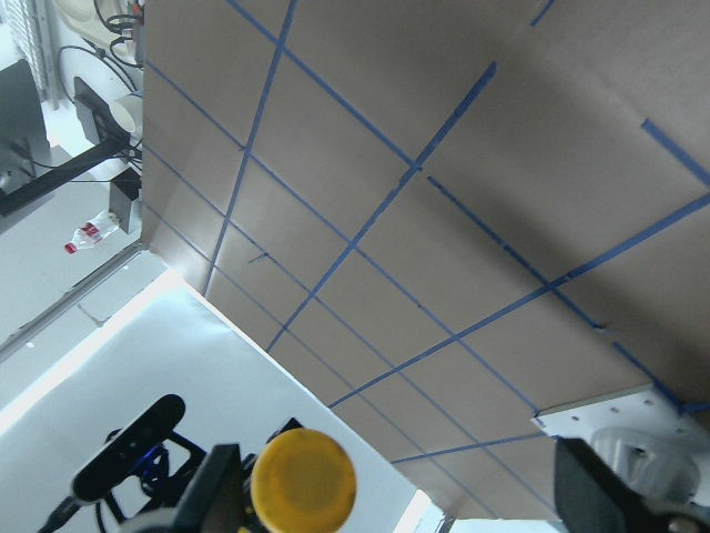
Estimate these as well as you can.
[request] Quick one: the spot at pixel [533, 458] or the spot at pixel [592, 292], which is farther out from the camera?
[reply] spot at pixel [533, 458]
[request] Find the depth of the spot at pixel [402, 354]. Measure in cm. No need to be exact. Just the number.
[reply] 92
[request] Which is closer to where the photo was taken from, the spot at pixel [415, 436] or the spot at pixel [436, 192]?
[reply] spot at pixel [436, 192]
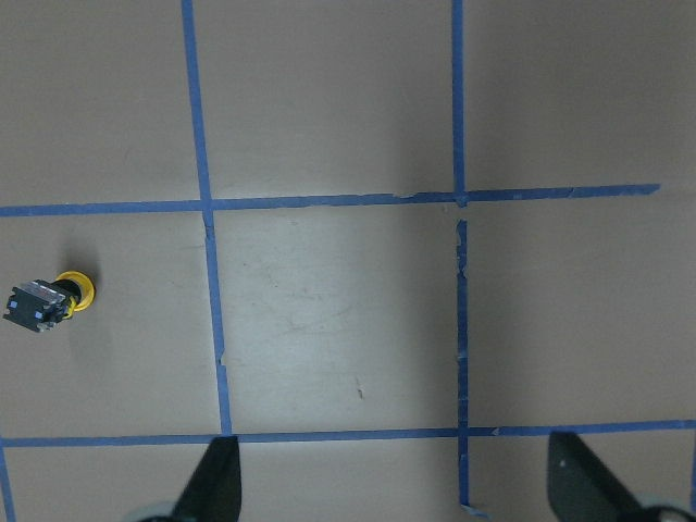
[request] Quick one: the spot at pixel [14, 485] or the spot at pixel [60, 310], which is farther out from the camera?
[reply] spot at pixel [14, 485]
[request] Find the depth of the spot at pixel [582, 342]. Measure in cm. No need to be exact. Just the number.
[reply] 50
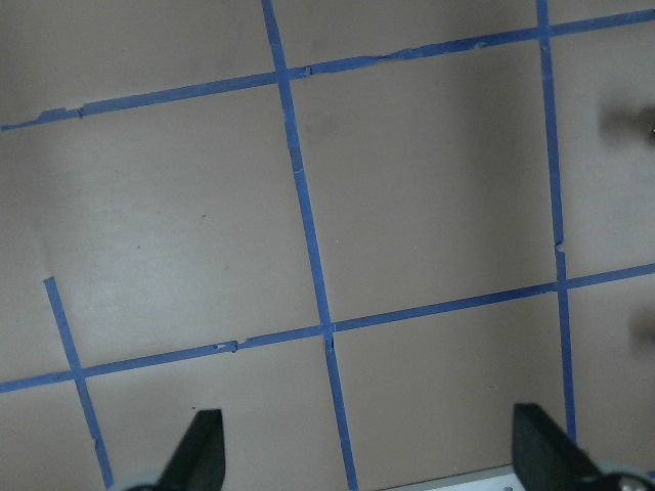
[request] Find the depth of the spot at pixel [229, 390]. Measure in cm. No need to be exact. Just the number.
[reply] 48
